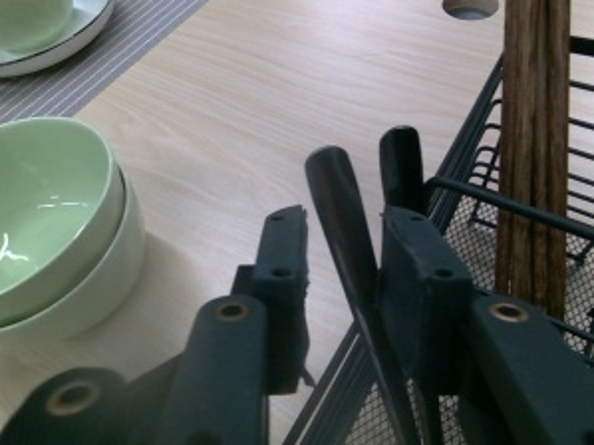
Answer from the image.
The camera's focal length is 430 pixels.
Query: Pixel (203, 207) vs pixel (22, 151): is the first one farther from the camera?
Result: yep
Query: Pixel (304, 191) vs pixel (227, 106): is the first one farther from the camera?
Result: nope
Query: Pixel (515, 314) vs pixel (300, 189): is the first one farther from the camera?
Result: nope
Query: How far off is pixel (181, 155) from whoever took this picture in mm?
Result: It's roughly 333 mm from the lens.
